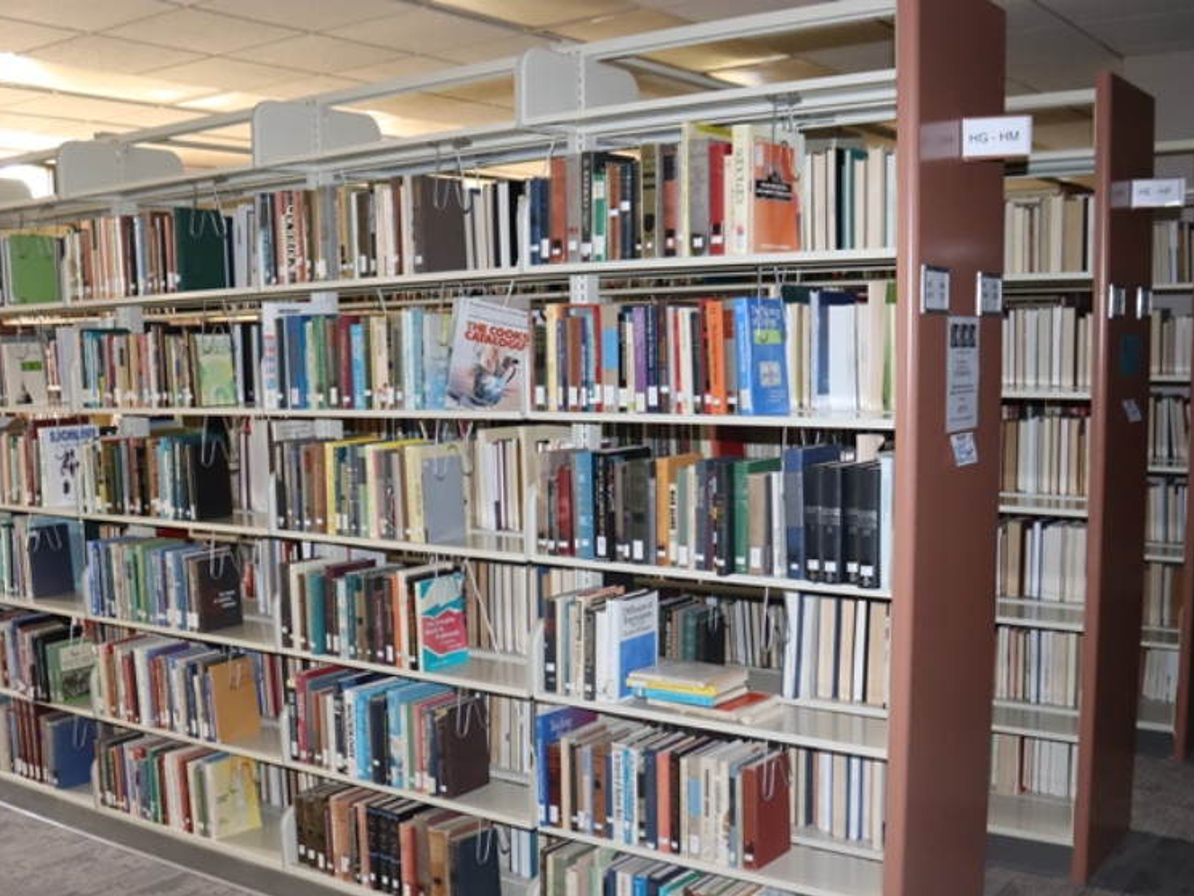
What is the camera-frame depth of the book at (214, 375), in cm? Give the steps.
Opposite edges: (213, 333), (219, 407)
Actual size parallel to the image plane ≈ 25.7 cm
Apparent size = √((219 - 213)² + (407 - 333)²) = 74 px
Focal length ≈ 1250 px
Depth = focal length · actual size / apparent size = 1250 · 25.7 / 74 = 434.1 cm
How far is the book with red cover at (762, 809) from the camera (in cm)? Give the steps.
Opposite edges: (765, 755), (766, 865)
Actual size parallel to the image plane ≈ 27.9 cm
Apparent size = √((766 - 765)² + (865 - 755)²) = 110 px
Depth = focal length · actual size / apparent size = 1250 · 27.9 / 110 = 317.0 cm
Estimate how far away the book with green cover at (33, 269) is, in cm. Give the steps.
Opposite edges: (33, 233), (33, 304)
Actual size parallel to the image plane ≈ 28.1 cm
Apparent size = 304 - 233 = 71 px
Depth = focal length · actual size / apparent size = 1250 · 28.1 / 71 = 494.7 cm
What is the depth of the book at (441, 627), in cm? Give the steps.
Opposite edges: (438, 574), (445, 670)
Actual size parallel to the image plane ≈ 29.1 cm
Apparent size = √((445 - 438)² + (670 - 574)²) = 96 px
Depth = focal length · actual size / apparent size = 1250 · 29.1 / 96 = 378.9 cm
